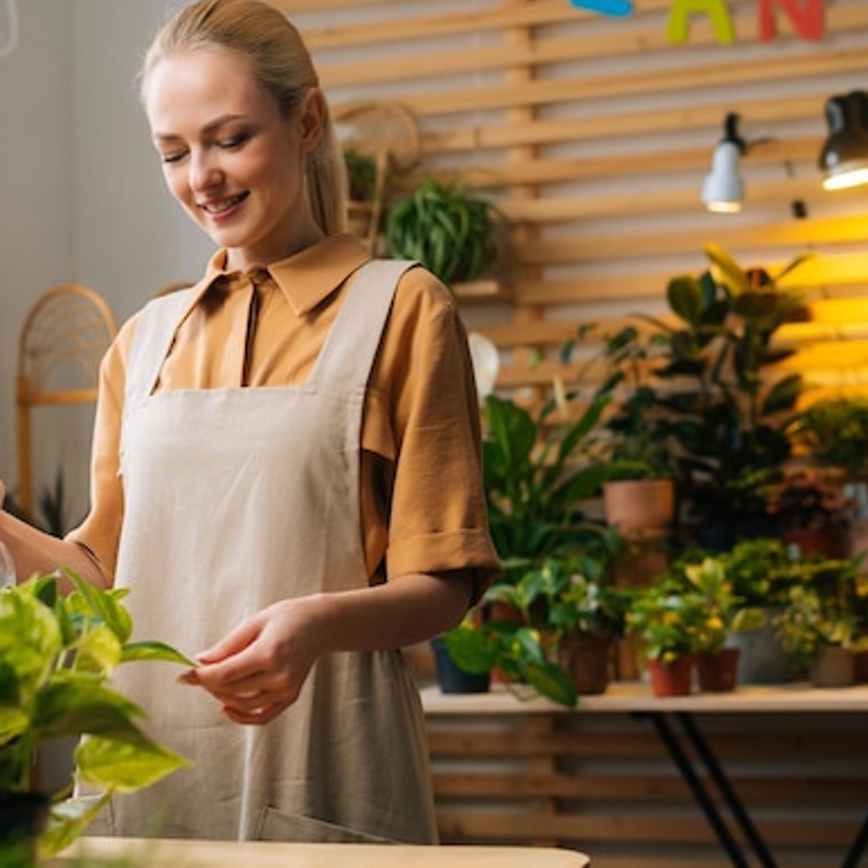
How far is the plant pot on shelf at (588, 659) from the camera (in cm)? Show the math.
Edges: (584, 631), (584, 695)
True size ≈ 14.7 cm
Size in the image = 695 - 631 = 64 px
Focal length ≈ 1670 px
Depth = focal length × true size / size in the image = 1670 × 14.7 / 64 = 383.6 cm
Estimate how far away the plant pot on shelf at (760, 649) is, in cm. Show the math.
Edges: (768, 621), (785, 683)
True size ≈ 15.5 cm
Size in the image = √((785 - 768)² + (683 - 621)²) = 64 px
Depth = focal length × true size / size in the image = 1670 × 15.5 / 64 = 404.5 cm
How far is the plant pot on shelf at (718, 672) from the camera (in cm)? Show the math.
Edges: (724, 646), (724, 692)
True size ≈ 10.4 cm
Size in the image = 692 - 646 = 46 px
Depth = focal length × true size / size in the image = 1670 × 10.4 / 46 = 377.6 cm
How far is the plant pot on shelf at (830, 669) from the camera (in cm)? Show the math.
Edges: (810, 666), (855, 666)
True size ≈ 10.3 cm
Size in the image = 855 - 810 = 45 px
Depth = focal length × true size / size in the image = 1670 × 10.3 / 45 = 382.2 cm
